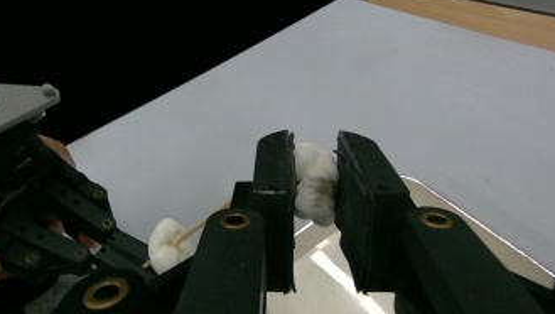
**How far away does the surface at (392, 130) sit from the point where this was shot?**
Around 13.3 inches

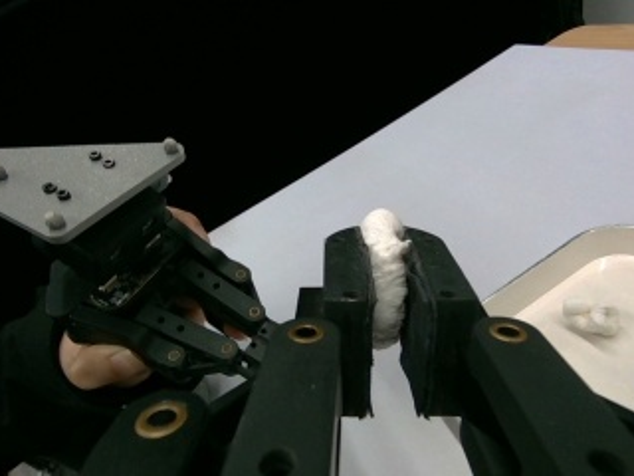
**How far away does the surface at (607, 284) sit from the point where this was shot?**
Around 9.0 inches

